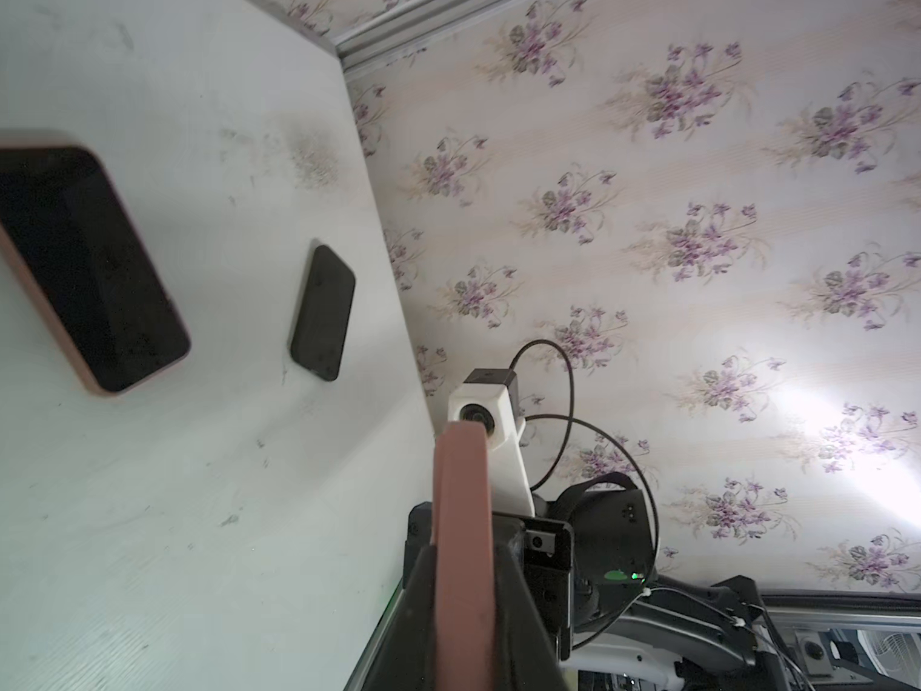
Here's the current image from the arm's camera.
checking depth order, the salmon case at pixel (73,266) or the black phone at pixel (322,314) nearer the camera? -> the salmon case
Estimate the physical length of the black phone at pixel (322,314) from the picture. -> about 15.2 cm
